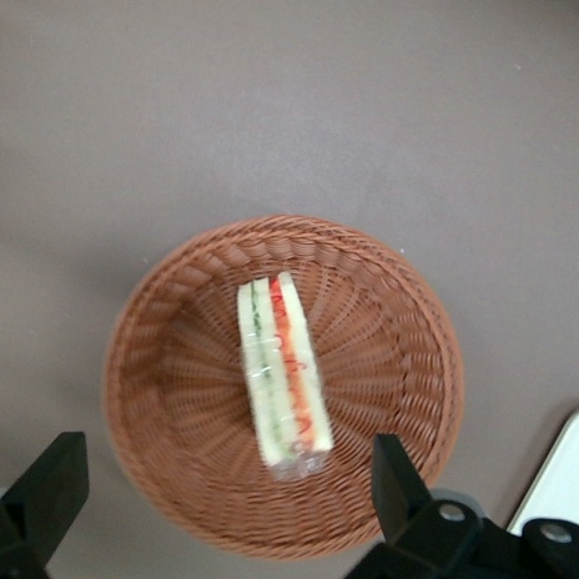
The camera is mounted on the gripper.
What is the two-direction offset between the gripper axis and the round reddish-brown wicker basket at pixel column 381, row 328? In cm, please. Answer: 11.2cm right; 2.9cm down
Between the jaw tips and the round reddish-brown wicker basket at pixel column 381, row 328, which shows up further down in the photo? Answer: the jaw tips
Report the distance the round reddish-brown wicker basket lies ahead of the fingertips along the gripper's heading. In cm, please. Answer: 26.2cm
